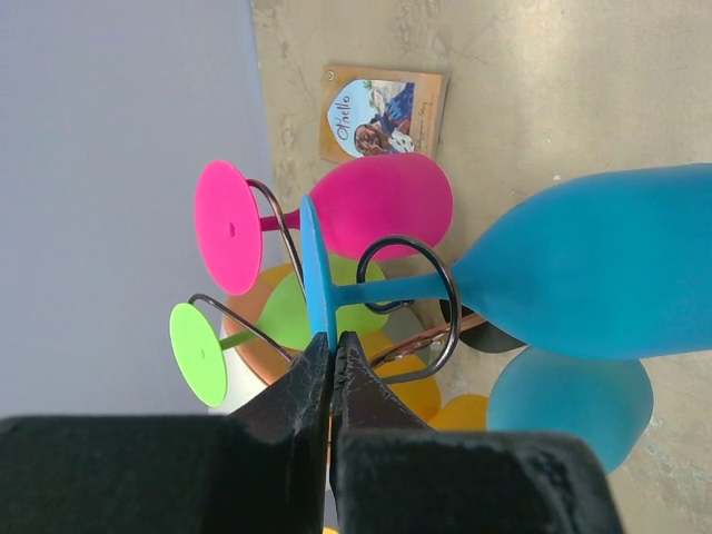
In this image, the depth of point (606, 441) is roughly 23cm.
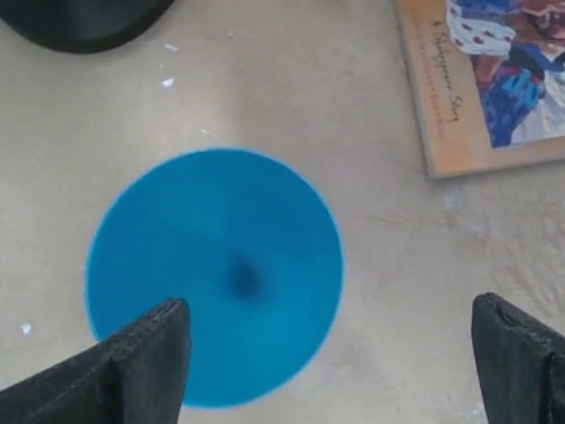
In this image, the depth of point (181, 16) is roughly 38cm.
